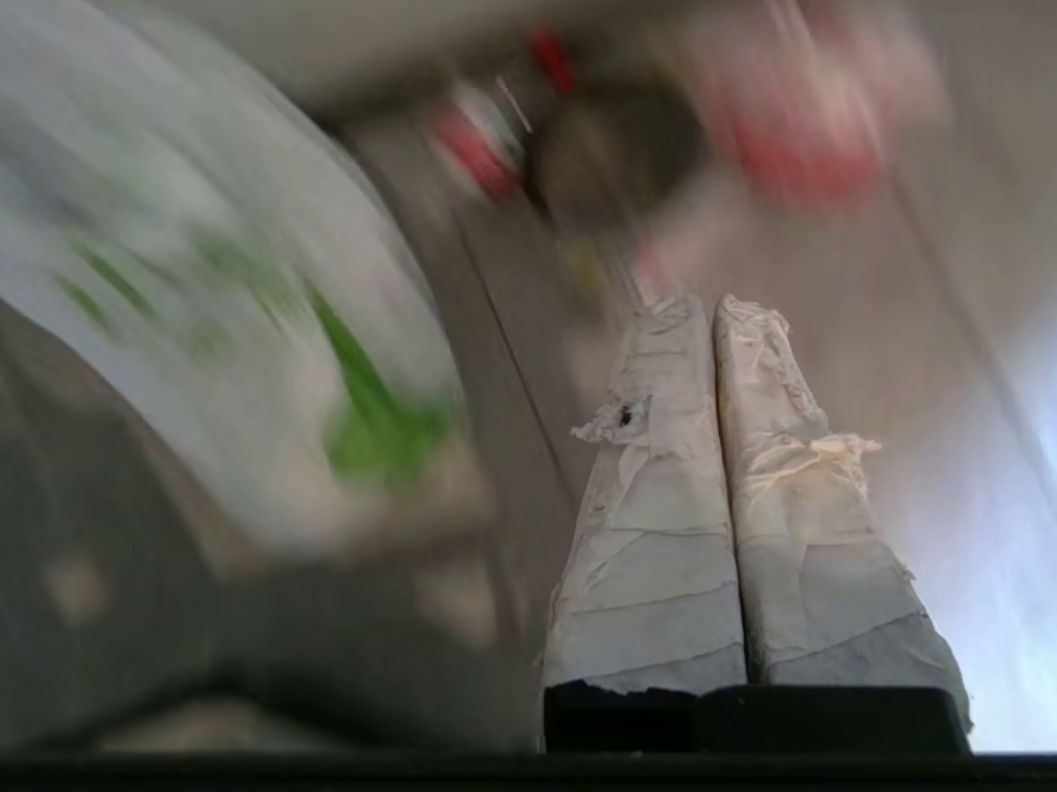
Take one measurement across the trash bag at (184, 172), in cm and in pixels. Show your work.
True size ~ 19.9 cm
Endpoints: (44, 327), (266, 84)
Apparent size = sqrt((266 - 44)**2 + (327 - 84)**2) = 329 px
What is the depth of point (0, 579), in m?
0.671
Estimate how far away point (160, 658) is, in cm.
66.0
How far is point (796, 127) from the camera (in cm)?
66.0
